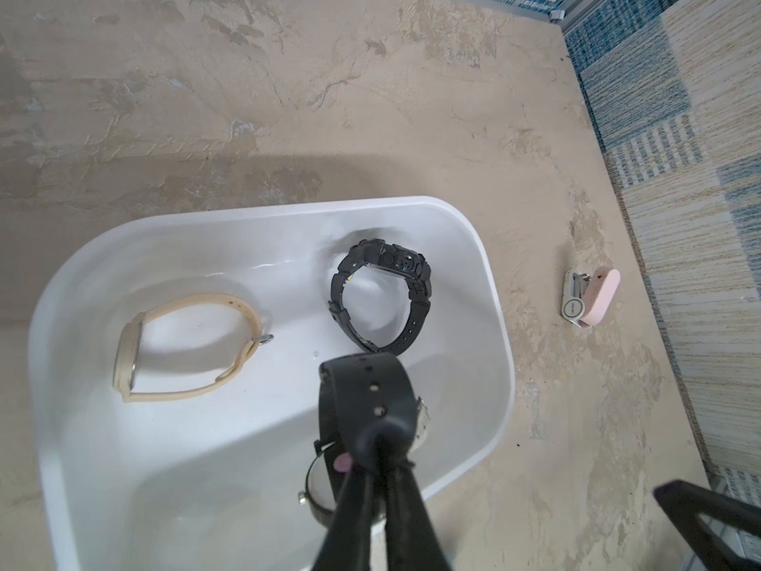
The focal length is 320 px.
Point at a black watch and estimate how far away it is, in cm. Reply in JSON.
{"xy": [375, 254], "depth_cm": 21.6}
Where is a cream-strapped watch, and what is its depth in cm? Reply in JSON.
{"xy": [126, 354], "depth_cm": 15.3}
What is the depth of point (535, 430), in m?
0.319
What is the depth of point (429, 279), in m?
0.236
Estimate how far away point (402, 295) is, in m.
0.270
